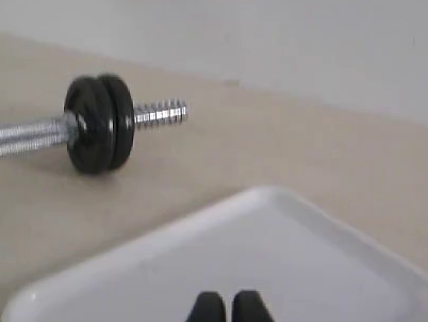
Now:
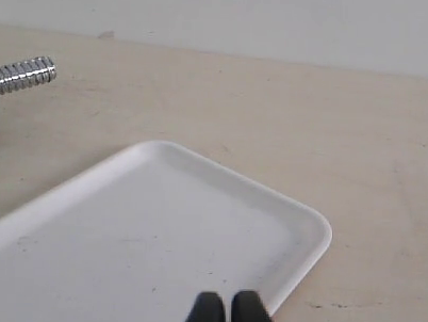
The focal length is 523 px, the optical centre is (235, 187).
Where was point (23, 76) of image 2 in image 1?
[159, 115]
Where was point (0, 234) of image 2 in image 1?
[125, 258]
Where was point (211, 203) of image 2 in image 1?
[323, 255]
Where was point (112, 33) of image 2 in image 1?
[238, 81]
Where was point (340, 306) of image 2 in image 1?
out of view
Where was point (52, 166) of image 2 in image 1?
[175, 200]
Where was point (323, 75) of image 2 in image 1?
out of view
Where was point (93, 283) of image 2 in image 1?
hidden
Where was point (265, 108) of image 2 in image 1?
[384, 166]
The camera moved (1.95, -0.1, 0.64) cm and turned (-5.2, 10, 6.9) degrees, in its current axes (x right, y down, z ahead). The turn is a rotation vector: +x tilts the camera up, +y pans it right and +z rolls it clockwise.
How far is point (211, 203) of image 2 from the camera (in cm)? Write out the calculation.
Same point in image 1: (323, 255)
Lens distortion: small
Corrected for the turn = (323, 255) rotated by (5.2, -10, -6.9) degrees = (235, 201)
Disparity in x = 235 - 211 = 24 px
Pixels from centre = 235 - 235 = 0 px
Depth = (focal length * move right - pixels from centre * move ahead) / disparity = (523 * 1.95 - 0 * 0.64) / 24 = (1019.85 - 0) / 24 = 1019.85 / 24 = 42.5 cm
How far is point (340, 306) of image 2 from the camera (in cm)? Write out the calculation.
Same point in image 1: out of view, so can't triangulate
Estimated depth ~ 34.8 cm
